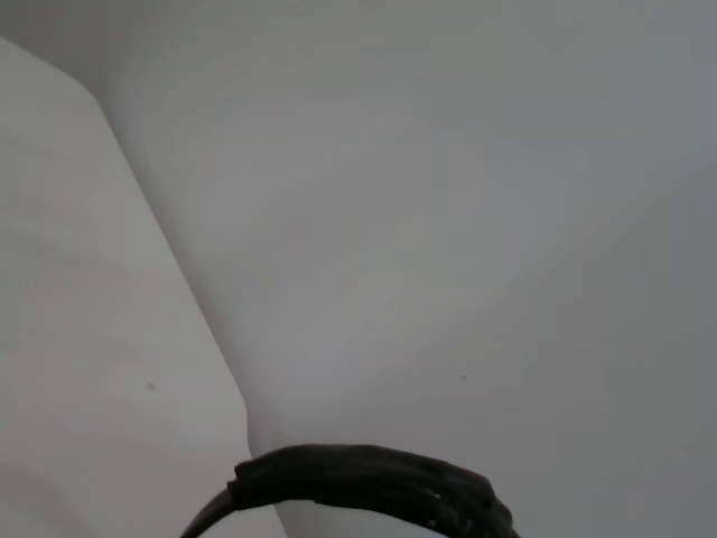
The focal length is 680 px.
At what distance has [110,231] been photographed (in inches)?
22.31

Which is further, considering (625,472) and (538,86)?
(538,86)

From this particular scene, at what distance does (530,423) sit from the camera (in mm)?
438

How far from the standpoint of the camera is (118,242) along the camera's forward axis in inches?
22.18

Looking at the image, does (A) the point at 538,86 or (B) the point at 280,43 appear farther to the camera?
(B) the point at 280,43

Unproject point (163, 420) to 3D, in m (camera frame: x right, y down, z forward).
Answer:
(-0.133, 0.098, 0.446)

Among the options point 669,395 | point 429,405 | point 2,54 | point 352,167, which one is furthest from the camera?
point 2,54

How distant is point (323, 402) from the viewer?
1.701 feet

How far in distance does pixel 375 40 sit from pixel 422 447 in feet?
1.091

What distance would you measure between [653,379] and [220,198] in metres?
0.396

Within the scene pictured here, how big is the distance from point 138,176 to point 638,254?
1.594 feet

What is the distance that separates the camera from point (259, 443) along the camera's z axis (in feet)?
1.763

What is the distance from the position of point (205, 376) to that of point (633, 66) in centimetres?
38.0

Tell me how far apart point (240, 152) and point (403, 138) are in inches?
6.68

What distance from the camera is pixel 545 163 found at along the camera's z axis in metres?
0.473

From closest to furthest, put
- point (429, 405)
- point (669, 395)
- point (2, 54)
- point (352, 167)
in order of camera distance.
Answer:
point (669, 395)
point (429, 405)
point (352, 167)
point (2, 54)

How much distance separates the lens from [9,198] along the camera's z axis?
0.482 metres

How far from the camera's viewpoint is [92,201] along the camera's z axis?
0.577m

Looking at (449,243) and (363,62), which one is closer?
(449,243)

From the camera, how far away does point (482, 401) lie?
0.457 meters

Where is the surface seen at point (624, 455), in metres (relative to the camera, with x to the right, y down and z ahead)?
(0.153, 0.110, 0.406)

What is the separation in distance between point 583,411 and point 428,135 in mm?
234

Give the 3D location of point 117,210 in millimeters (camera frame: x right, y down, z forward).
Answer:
(-220, -53, 602)
